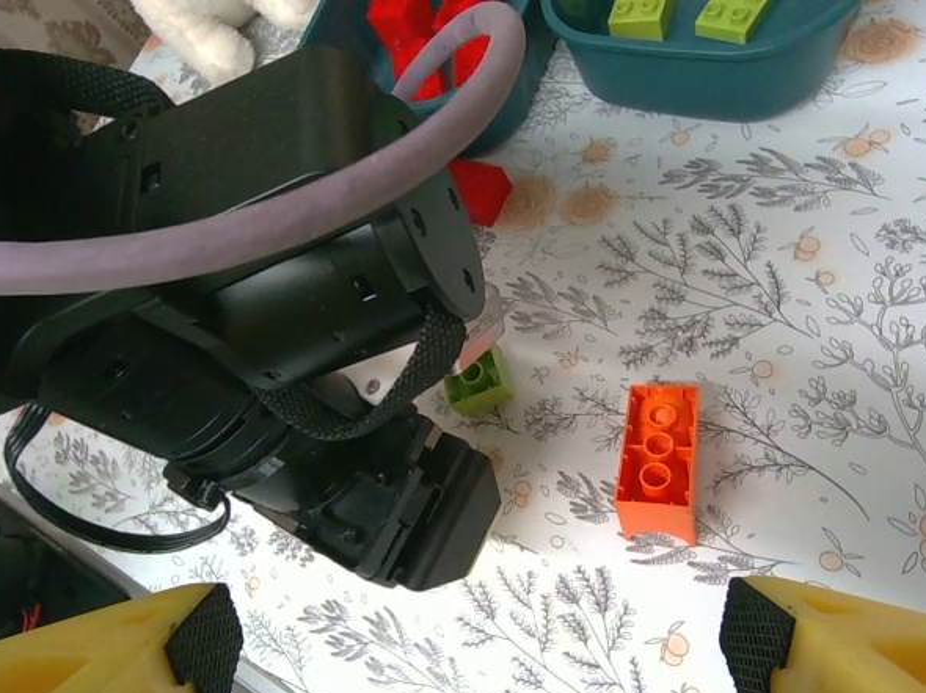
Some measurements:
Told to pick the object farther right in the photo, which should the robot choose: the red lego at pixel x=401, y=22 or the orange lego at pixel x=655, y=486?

the orange lego

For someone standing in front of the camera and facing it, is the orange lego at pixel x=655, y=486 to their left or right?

left

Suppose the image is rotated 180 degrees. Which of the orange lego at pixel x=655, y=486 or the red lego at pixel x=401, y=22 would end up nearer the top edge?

the orange lego

